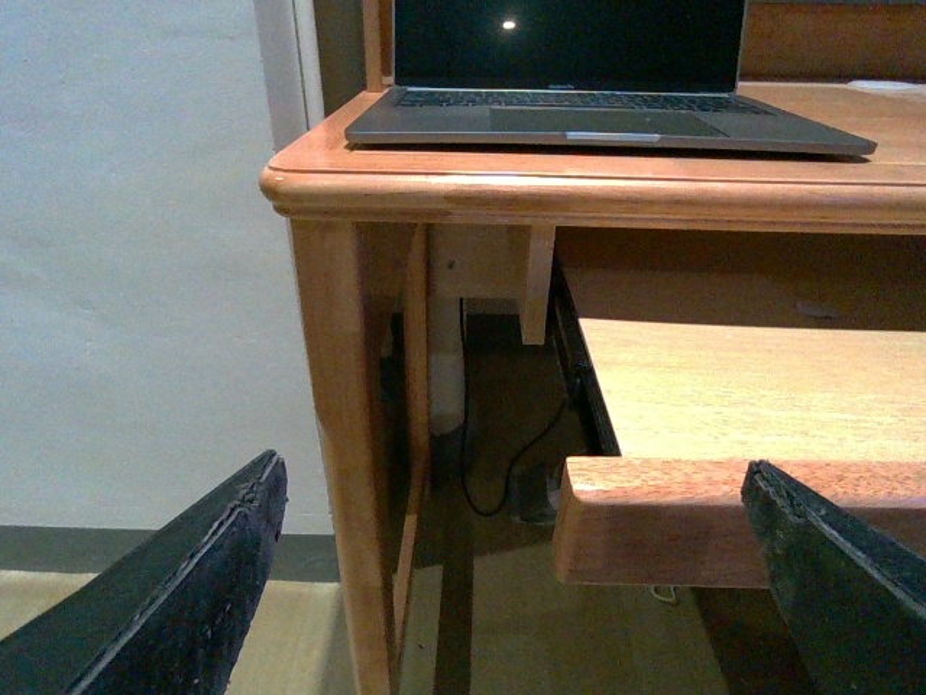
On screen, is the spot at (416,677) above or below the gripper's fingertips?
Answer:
below
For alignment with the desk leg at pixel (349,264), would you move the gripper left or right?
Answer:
left
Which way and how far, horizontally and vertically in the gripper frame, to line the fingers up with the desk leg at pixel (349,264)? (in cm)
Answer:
left: 7.3 centimeters, then down: 5.1 centimeters
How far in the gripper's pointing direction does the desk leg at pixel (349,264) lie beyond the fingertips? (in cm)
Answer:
23.6 centimeters
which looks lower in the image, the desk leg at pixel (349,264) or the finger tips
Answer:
the finger tips
